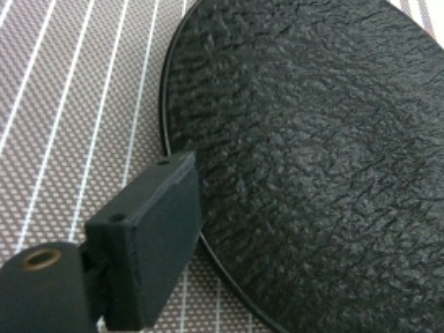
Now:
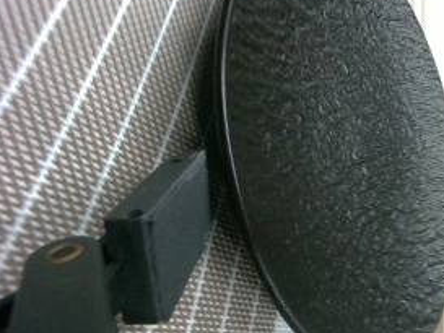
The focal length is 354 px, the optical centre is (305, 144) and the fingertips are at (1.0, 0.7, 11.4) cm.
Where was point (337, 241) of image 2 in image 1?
[351, 251]
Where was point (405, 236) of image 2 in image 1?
out of view
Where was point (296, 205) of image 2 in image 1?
[290, 232]
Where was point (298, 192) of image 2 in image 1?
[291, 220]
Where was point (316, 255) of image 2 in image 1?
[324, 273]
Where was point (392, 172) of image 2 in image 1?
[412, 163]
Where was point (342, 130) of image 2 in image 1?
[334, 145]
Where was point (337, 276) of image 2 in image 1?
[355, 286]
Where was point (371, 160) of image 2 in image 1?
[379, 160]
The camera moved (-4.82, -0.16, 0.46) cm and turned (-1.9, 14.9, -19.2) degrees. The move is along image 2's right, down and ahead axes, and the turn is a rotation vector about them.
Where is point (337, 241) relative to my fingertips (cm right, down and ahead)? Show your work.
Same point in image 1: (351, 251)
Lens distortion: small
Without the rotation = (351, 251) rotated by (1.9, -14.9, 19.2) degrees = (224, 234)
Disparity in x = 224 − 337 = -113 px
Pixels from centre = 224 − 305 = -81 px
Depth = (focal length × move right − pixels from centre × move ahead) / disparity = (354 × (-4.82) − (-81) × 0.46) / (-113) = (-1706.28 − (-37.26)) / (-113) = -1669.02 / (-113) = 14.8 cm
Right of the camera = (x − centre x) × depth / focal length = (337 − 305) × 14.8 / 354 = 1.3 cm
Down from the camera = (y − centre y) × depth / focal length = (241 − 144) × 14.8 / 354 = 4.1 cm
Offset = (right, down, depth) − fingertips = (1.3, 4.1, 14.8) − (1.0, 0.7, 11.4) = (0.3, 3.4, 3.4) cm
Between the fingers? no
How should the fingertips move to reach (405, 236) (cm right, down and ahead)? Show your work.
Same point in image 1: out of view, so can't triangulate
Depth by eye ≈ 19.7 cm
Right of the camera = (x − centre x) × depth / focal length = (405 − 305) × 19.7 / 354 = 5.6 cm
Down from the camera = (y − centre y) × depth / focal length = (236 − 144) × 19.7 / 354 = 5.1 cm
Offset = (right, down, depth) − fingertips = (5.6, 5.1, 19.7) − (1.0, 0.7, 11.4) = (4.6, 4.4, 8.3) cm
Between the fingers? no
